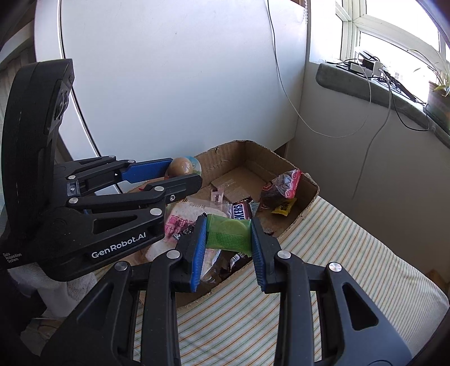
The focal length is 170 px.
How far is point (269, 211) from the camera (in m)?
0.25
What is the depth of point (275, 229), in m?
0.23
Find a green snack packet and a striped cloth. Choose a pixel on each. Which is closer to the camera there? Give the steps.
Green snack packet: at (227, 234), depth ≈ 10.9 cm
Striped cloth: at (230, 325), depth ≈ 14.5 cm
Comparison: 10.9 < 14.5
Answer: green snack packet
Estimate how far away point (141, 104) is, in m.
0.23
